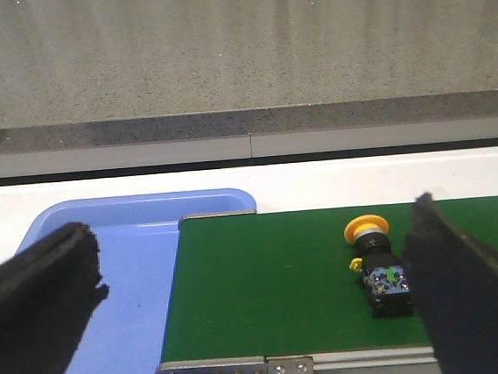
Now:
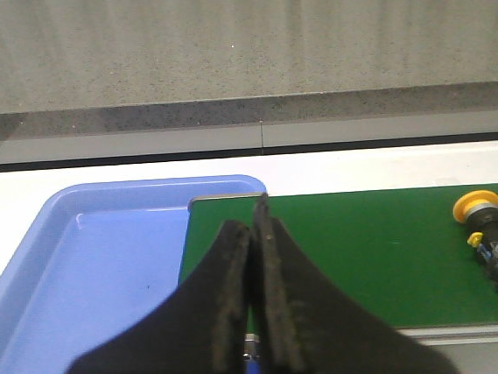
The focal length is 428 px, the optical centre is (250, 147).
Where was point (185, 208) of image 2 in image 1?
[176, 224]
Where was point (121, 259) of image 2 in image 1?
[112, 278]
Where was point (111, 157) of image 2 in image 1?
[100, 170]
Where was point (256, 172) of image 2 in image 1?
[245, 184]
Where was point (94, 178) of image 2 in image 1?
[83, 192]
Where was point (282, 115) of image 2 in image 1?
[271, 126]
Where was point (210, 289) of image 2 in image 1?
on the gripper
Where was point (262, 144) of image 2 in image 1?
[251, 154]
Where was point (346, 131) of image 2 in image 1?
[334, 141]
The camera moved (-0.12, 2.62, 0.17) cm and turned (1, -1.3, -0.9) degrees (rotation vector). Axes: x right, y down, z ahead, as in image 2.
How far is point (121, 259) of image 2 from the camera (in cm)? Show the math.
Same point in image 1: (112, 278)
Lens distortion: small
Corrected for the turn = (112, 278) rotated by (-1, 1.3, 0.9) degrees = (120, 283)
Parallax in y = 283 − 259 = 24 px
Pixels from centre = 283 − 147 = 136 px
Depth = (focal length × move down − pixels from centre × move ahead) ÷ parallax = (428 × 2.62 − 136 × 0.17) ÷ 24 = (1121.36 − 23.12) ÷ 24 = 1098.24 ÷ 24 = 45.8 cm
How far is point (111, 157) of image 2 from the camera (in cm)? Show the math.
Same point in image 1: (100, 170)
Lens distortion: small
Corrected for the turn = (100, 170) rotated by (-1, 1.3, 0.9) degrees = (110, 175)
Parallax in y = 175 − 157 = 18 px
Pixels from centre = 175 − 147 = 28 px
Depth = (focal length × move down − pixels from centre × move ahead) ÷ parallax = (428 × 2.62 − 28 × 0.17) ÷ 18 = (1121.36 − 4.76) ÷ 18 = 1116.6 ÷ 18 = 62.0 cm
